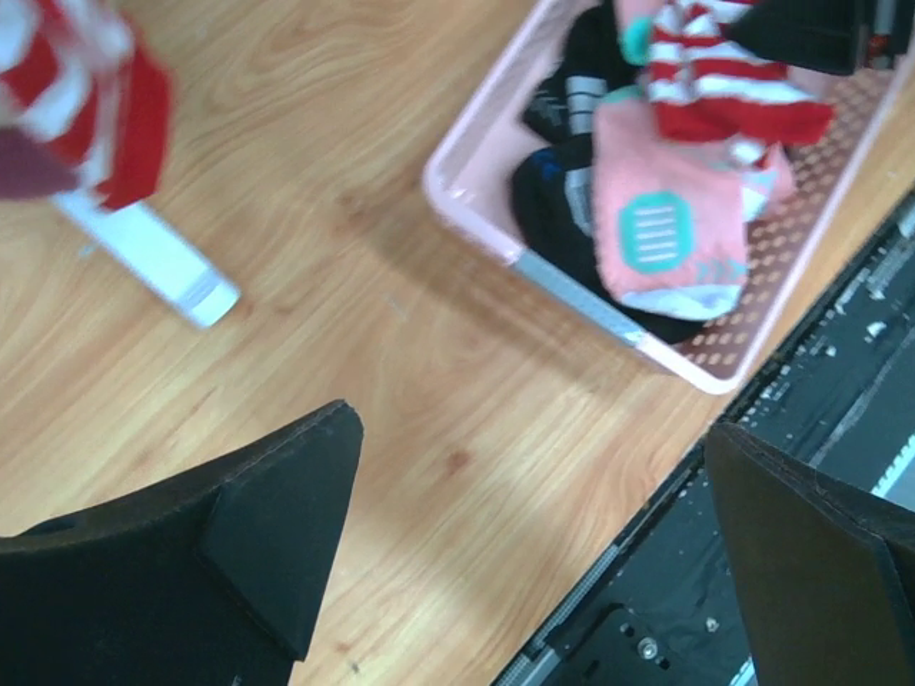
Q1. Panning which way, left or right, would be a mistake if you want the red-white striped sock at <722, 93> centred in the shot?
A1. left

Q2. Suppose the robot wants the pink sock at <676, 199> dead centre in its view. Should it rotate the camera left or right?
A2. right

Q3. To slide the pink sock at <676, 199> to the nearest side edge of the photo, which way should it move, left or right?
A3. right

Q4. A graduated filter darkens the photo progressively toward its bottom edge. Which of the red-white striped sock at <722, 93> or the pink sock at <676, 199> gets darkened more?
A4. the pink sock

